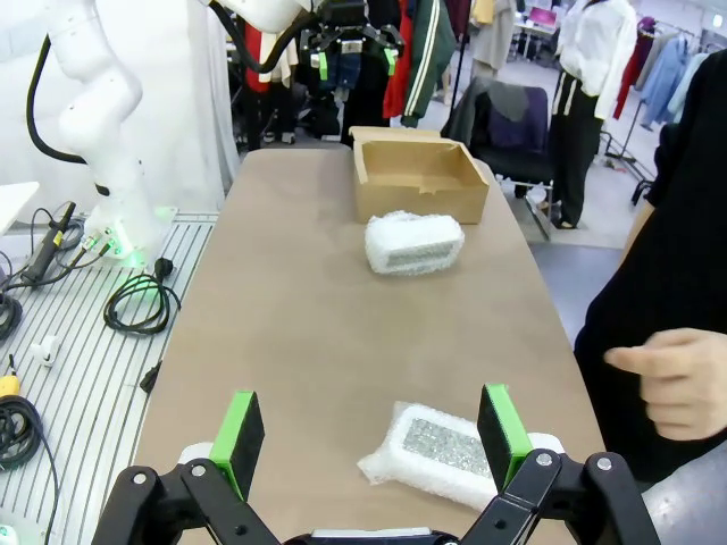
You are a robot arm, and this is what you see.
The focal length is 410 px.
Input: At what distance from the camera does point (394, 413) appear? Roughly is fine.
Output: Roughly 0.5 m.
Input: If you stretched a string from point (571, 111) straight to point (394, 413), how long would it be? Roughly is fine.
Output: Straight line: 2.2 m.
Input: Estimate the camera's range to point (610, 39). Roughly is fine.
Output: Roughly 1.5 m from the viewpoint.
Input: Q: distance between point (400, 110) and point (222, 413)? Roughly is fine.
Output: Close to 1.6 m.
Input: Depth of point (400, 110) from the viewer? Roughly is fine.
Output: Depth: 1.7 m.
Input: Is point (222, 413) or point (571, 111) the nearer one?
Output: The closer one is point (222, 413).
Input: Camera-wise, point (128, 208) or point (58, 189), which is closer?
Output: I'd say point (128, 208).
